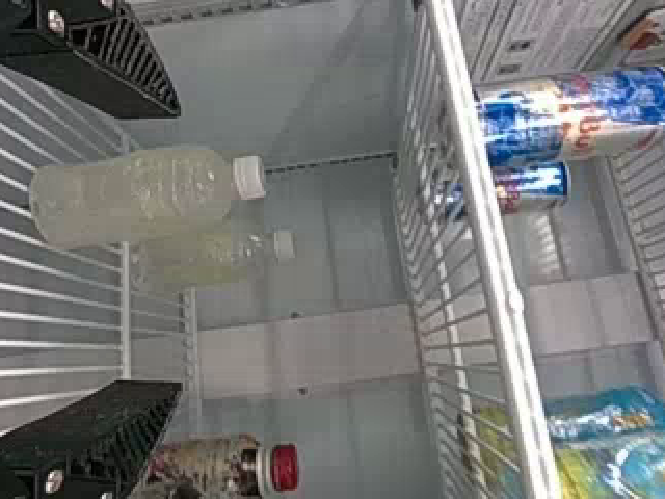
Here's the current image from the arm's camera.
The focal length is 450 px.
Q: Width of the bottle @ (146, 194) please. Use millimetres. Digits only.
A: 56
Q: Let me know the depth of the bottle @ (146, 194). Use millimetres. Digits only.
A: 296
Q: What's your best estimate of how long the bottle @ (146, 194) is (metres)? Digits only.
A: 0.156
